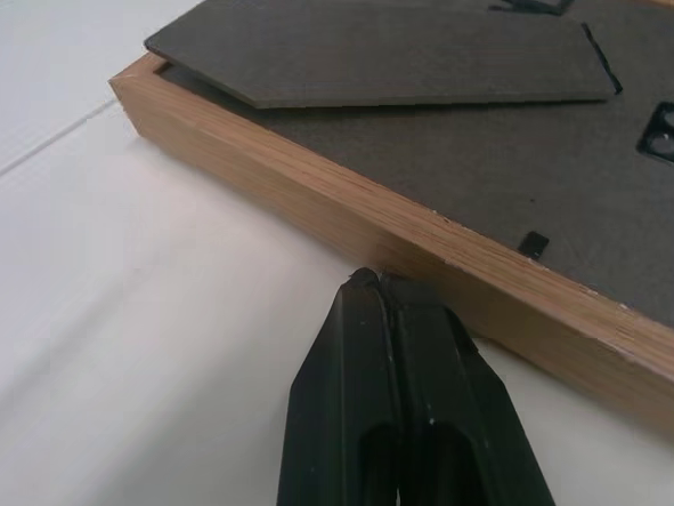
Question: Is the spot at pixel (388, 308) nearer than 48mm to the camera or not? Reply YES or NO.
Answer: NO

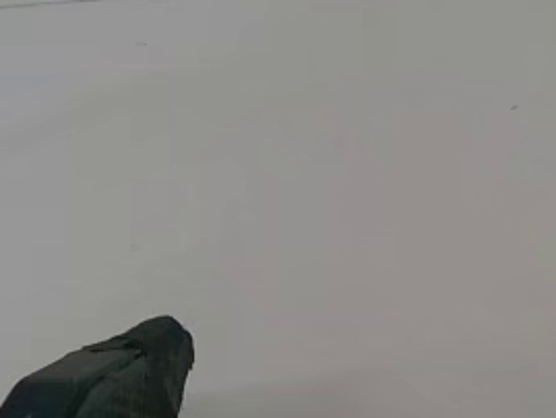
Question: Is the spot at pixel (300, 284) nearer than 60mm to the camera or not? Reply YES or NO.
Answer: NO

